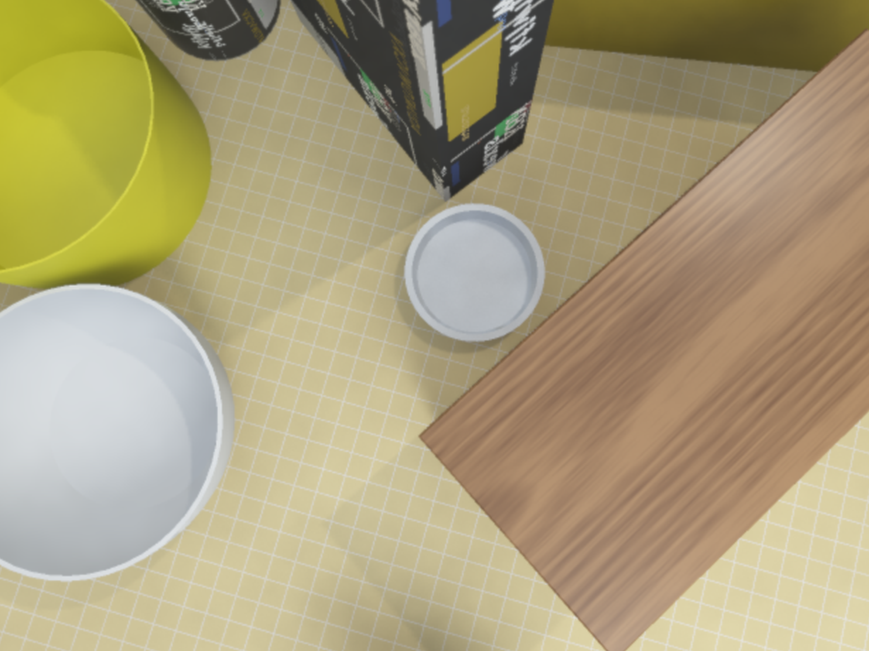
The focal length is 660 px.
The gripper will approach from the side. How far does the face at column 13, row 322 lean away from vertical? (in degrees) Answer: Approx. 5 degrees.
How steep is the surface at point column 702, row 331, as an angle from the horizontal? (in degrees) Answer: Approx. 0 degrees.
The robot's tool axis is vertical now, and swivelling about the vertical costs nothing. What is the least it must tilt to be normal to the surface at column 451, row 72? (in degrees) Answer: Approx. 90 degrees.
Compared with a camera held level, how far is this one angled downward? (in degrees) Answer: Approx. 84 degrees.
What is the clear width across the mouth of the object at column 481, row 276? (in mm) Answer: Approx. 62 millimeters.
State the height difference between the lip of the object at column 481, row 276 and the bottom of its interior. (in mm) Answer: Approx. 10 millimeters.
